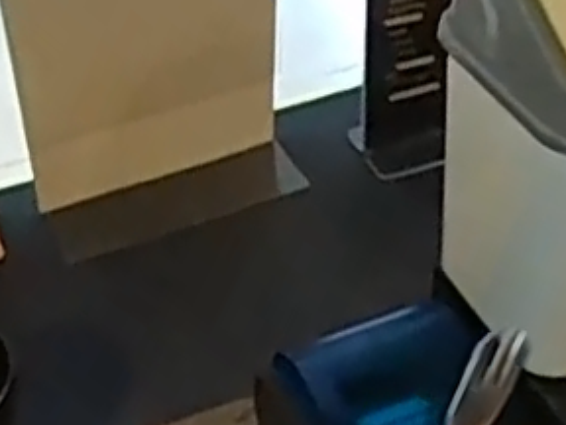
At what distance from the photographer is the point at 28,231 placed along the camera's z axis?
0.889 metres

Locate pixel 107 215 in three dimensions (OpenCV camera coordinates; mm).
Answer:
(-144, 2, 924)

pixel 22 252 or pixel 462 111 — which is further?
pixel 22 252

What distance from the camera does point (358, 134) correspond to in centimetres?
96.3

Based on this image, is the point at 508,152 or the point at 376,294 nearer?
the point at 508,152

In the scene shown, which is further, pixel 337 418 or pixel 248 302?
pixel 248 302

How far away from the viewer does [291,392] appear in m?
0.649

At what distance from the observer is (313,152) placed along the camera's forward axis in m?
0.944

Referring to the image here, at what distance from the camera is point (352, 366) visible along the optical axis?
64.2 cm

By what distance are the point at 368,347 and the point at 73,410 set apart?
0.315 meters

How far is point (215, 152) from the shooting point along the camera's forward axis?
3.103 feet

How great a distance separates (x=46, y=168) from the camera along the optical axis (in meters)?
0.885

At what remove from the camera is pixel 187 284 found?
878 mm

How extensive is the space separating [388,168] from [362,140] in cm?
3.3

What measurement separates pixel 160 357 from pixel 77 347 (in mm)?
65

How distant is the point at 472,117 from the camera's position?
64.2cm

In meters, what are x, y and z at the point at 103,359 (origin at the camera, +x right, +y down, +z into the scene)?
(-0.141, 0.115, 0.881)

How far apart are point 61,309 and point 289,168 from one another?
0.734 feet

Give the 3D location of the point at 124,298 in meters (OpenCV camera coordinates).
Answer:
(-0.124, 0.067, 0.882)

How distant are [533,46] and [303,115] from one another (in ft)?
1.535

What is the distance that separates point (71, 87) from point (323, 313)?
0.843 feet
